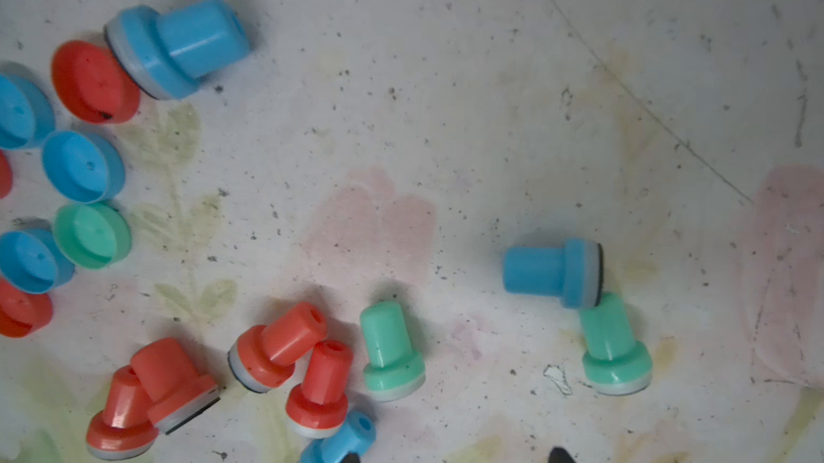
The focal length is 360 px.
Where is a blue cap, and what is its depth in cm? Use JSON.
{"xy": [85, 171], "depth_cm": 14.9}
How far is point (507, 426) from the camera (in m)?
0.18
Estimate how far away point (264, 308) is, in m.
0.17
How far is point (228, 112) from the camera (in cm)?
14.1
